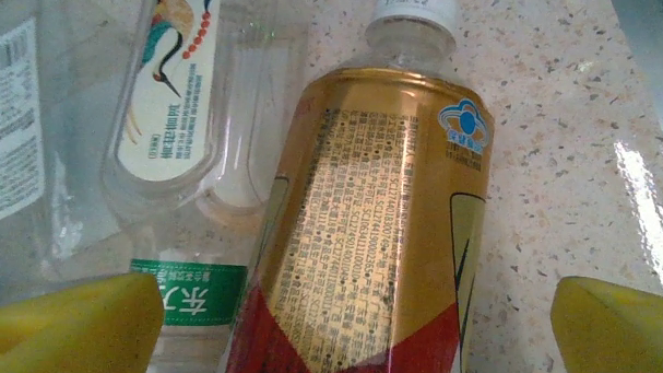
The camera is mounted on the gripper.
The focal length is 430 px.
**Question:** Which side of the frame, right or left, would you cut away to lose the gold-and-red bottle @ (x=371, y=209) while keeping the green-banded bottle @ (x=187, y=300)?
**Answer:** Right.

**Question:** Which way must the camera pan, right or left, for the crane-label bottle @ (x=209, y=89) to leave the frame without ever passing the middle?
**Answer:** Right.

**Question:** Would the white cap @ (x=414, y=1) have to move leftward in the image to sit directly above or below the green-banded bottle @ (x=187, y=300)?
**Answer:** Yes.

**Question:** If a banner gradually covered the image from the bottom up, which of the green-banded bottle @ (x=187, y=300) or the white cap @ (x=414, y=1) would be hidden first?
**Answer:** The green-banded bottle.

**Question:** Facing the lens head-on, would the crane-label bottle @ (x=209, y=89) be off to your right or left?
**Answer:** Right.

